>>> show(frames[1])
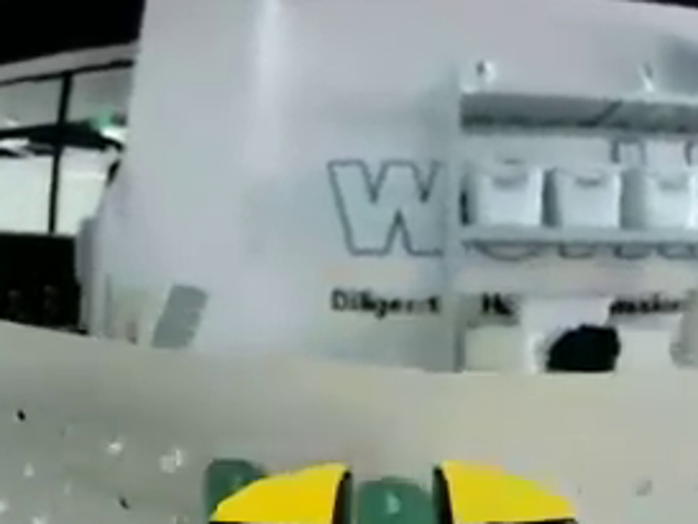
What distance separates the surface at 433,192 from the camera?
Roughly 8.6 feet from the viewpoint.

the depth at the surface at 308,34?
I'd say 8.9 feet.

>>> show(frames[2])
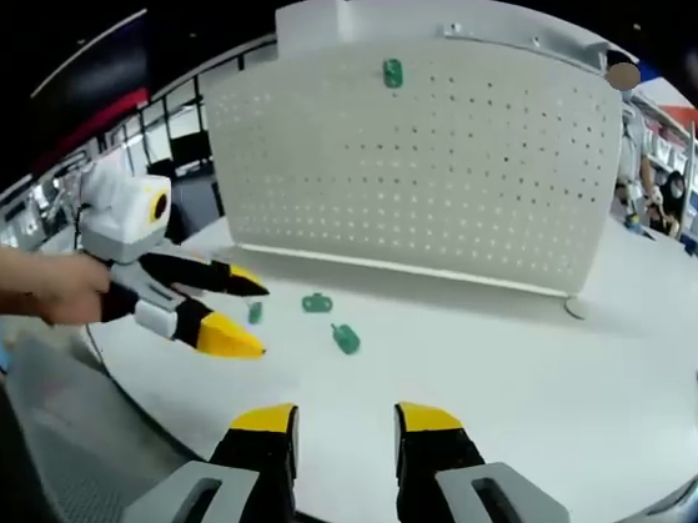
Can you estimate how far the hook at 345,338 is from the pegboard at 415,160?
Somewhere around 0.9 feet.

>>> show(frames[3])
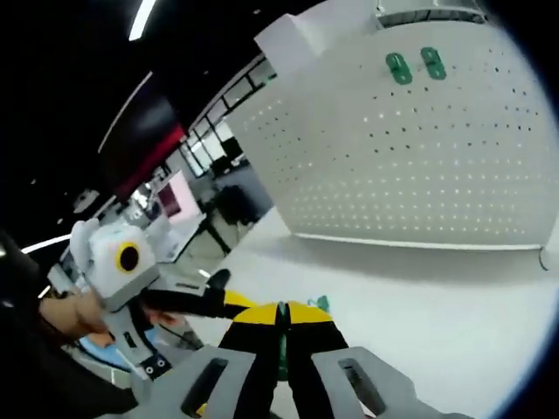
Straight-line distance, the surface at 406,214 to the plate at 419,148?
Looks like 0.4 feet.

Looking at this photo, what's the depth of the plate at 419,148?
Close to 0.6 feet.

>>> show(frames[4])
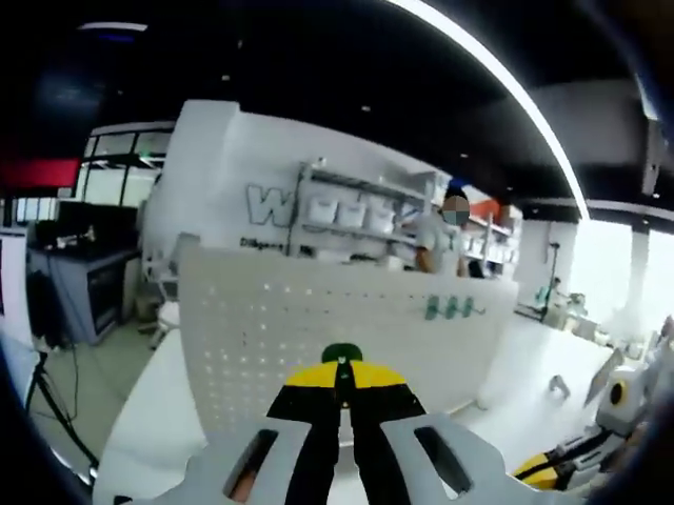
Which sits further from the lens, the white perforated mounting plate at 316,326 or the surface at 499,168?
The farther one is the surface at 499,168.

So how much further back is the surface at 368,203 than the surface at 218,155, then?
Around 3.1 feet deeper.

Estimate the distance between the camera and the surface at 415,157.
It's 10.0 feet away.

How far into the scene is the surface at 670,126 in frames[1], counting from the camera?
Its depth is about 7.3 feet.

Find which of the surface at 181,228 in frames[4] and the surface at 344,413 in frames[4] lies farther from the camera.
The surface at 181,228 in frames[4] is the more distant one.

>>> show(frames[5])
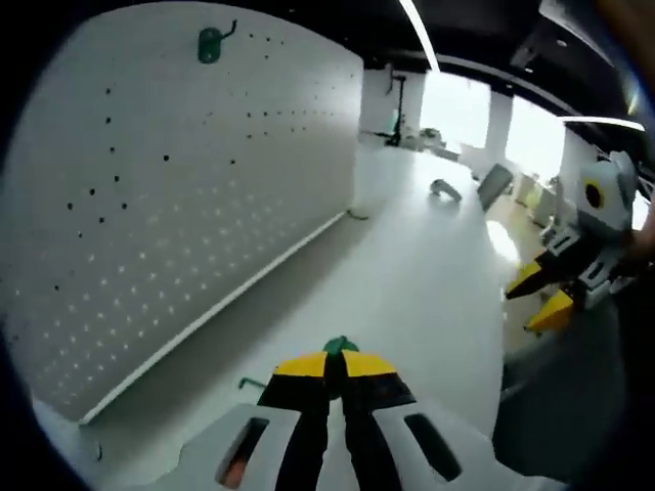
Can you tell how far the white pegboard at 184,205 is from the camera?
Looks like 0.6 feet.

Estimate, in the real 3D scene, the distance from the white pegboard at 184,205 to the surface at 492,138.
Just about 19.0 feet.

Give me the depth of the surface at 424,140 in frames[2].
Around 1.1 feet.

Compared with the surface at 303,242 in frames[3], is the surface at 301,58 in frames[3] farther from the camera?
yep

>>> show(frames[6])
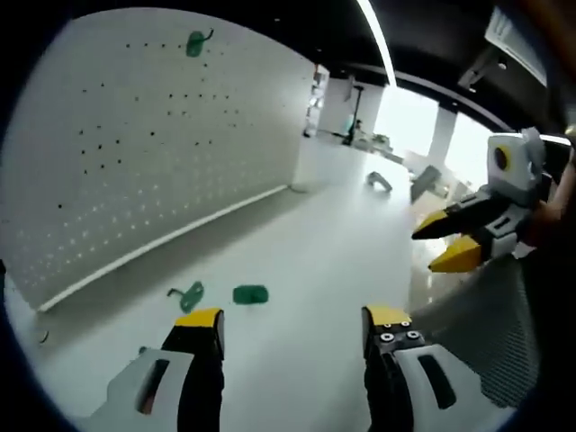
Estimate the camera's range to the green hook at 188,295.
Around 0.6 feet.

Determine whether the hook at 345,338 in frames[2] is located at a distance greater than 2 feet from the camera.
nope

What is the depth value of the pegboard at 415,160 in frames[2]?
It's about 1.1 feet away.

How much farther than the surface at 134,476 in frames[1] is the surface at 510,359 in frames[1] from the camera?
That's about 6.4 feet.

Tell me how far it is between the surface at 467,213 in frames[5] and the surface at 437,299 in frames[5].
I'd say 1.5 feet.

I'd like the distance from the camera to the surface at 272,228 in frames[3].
Estimated at 2.1 feet.

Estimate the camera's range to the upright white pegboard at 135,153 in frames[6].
Looks like 0.6 feet.

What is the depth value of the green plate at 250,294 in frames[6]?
Around 0.7 feet.

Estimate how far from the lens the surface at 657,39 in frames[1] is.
It's 7.7 feet away.

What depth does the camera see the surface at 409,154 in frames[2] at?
Approximately 1.1 feet.

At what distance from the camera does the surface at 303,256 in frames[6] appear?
It's 1.0 feet away.

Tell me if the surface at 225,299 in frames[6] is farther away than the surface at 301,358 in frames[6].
yep

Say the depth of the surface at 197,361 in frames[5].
Somewhere near 0.6 feet.

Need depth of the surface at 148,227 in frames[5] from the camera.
The camera is 0.5 feet from the surface at 148,227 in frames[5].

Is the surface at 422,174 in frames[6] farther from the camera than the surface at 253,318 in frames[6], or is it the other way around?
The more distant is the surface at 422,174 in frames[6].

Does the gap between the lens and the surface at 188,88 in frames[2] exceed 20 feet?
nope

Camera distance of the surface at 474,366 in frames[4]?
1.4 feet from the camera.

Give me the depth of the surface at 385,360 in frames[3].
Somewhere near 0.6 feet.

